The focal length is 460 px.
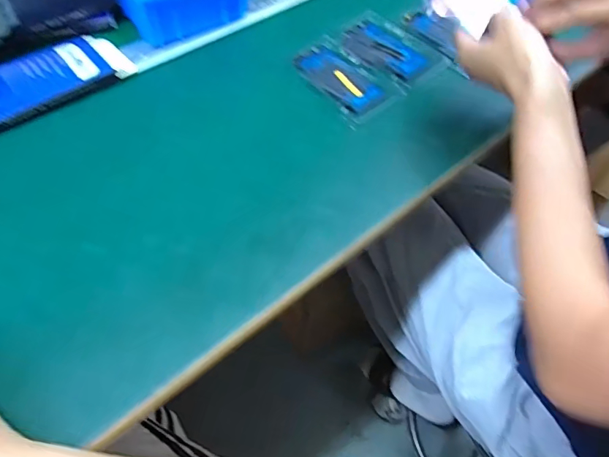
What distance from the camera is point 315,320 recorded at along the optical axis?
2.815ft

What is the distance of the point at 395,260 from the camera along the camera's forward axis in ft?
2.15

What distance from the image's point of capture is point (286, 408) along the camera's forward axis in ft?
3.07

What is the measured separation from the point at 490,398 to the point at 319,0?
0.53m

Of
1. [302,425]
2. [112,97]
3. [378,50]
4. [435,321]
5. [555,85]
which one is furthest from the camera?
[302,425]

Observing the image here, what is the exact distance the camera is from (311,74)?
19.17 inches

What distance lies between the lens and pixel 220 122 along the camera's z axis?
465 millimetres

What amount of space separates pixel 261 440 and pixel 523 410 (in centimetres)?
57.2

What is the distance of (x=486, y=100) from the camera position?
49.0 centimetres

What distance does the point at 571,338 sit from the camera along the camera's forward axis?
1.115 feet

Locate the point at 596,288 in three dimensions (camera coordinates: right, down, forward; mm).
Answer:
(206, 42, 326)

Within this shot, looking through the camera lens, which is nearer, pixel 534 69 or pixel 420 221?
pixel 534 69

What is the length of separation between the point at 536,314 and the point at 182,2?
44.3cm

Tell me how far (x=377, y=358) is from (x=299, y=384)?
0.17 metres

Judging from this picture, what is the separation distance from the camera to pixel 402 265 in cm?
65.0

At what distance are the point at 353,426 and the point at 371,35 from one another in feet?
2.40

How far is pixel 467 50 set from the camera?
1.318 ft

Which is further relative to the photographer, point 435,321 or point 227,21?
point 435,321

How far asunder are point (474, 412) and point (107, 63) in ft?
1.79

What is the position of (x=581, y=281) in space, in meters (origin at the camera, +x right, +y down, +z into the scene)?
(0.198, 0.038, 0.330)

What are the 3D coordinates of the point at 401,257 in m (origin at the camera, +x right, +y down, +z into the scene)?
(0.137, 0.040, 0.651)

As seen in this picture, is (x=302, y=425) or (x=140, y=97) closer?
(x=140, y=97)

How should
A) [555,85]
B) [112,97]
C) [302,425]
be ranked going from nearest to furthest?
[555,85], [112,97], [302,425]
